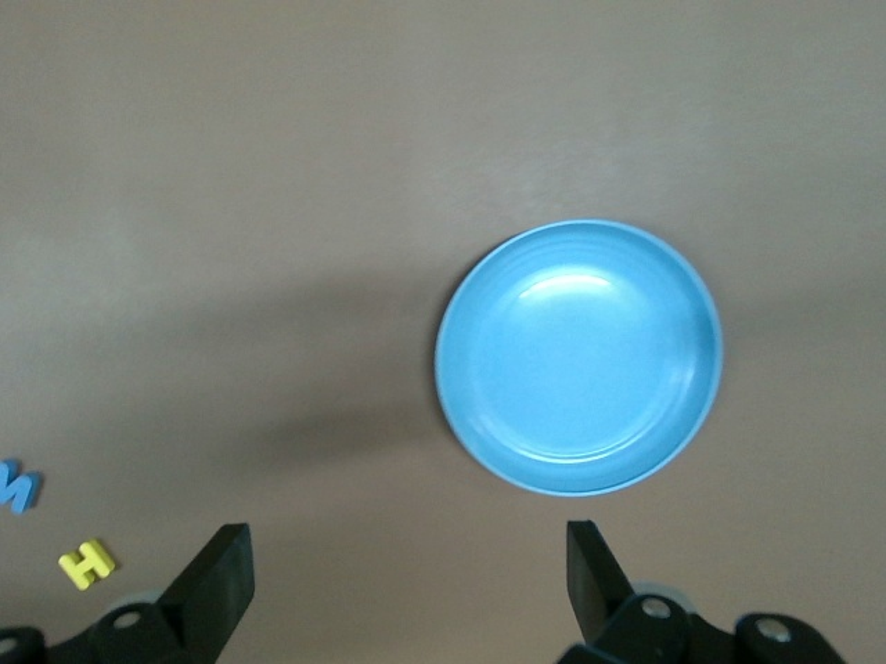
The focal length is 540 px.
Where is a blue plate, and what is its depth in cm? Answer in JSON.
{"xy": [579, 358], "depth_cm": 39.3}
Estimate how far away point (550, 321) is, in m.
0.389
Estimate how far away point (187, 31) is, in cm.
36.3
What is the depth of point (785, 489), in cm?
41.3
